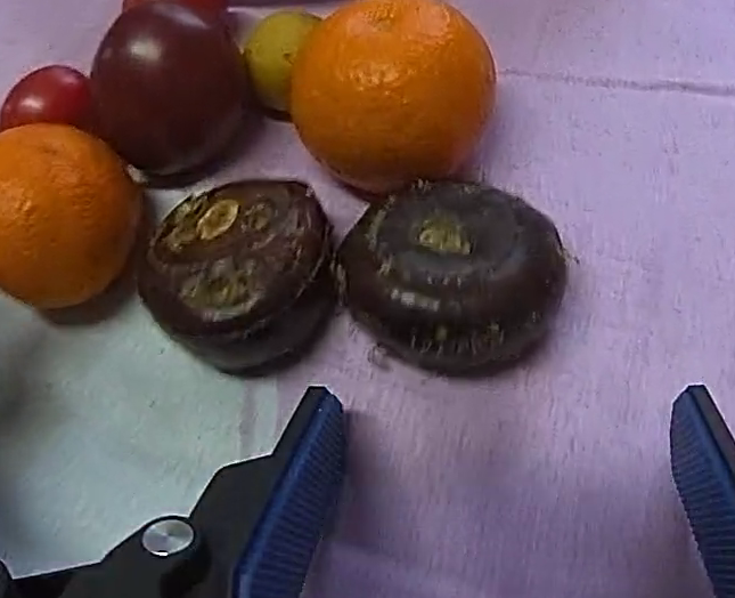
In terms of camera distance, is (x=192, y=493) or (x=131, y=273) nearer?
(x=192, y=493)

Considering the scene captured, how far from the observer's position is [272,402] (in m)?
0.14

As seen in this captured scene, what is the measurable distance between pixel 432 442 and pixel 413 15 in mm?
86

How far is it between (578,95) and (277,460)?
0.387 ft

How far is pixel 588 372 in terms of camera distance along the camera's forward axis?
0.13 meters

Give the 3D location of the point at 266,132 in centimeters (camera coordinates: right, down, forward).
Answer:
(-2.7, -4.1, 17.4)

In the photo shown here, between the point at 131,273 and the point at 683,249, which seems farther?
the point at 131,273

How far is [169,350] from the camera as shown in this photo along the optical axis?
14.9cm

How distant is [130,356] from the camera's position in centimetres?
15.1

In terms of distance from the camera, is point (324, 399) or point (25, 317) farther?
point (25, 317)

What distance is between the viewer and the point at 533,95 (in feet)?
0.55

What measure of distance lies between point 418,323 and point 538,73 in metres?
0.09

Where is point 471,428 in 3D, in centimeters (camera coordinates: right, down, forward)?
(1.9, 2.4, 12.9)

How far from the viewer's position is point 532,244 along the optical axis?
12.5cm

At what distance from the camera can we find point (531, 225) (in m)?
0.13

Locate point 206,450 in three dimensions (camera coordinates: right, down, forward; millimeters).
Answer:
(-33, 30, 137)

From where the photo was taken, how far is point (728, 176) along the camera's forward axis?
0.14m

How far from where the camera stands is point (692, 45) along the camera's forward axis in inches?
6.58

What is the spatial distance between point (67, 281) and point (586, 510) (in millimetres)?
112

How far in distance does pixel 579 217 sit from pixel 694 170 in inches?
1.23

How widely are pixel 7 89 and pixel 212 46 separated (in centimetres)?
10.5
